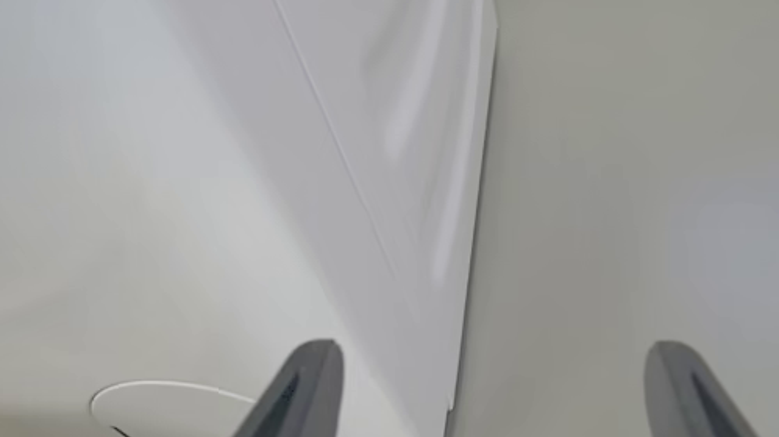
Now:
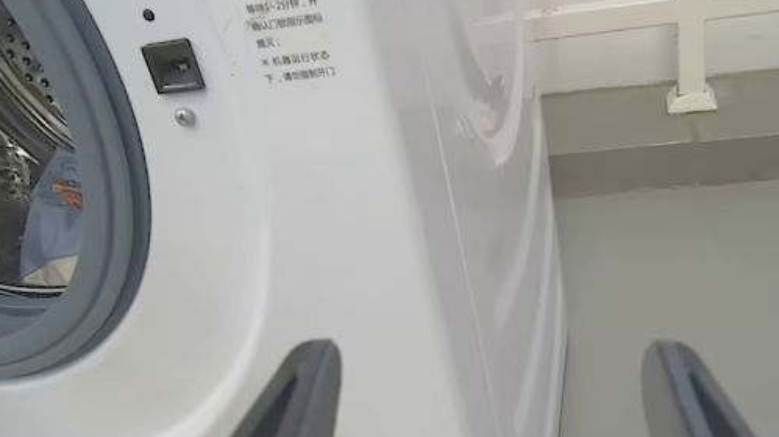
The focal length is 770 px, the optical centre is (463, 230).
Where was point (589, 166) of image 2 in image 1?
out of view
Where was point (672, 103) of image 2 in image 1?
out of view
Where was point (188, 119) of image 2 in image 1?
out of view
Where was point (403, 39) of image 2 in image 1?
out of view
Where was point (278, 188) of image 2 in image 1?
out of view
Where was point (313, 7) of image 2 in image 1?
out of view
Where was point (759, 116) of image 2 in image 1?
out of view
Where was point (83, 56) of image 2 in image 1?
out of view
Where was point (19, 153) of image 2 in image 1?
out of view
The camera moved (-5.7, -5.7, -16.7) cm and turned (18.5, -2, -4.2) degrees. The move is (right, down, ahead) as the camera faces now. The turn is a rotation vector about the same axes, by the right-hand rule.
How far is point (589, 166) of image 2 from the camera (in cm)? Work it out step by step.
Same point in image 1: out of view, so can't triangulate
Depth by eye ≈ 105.4 cm
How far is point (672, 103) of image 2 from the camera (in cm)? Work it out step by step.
Same point in image 1: out of view, so can't triangulate
Depth by eye ≈ 108.1 cm
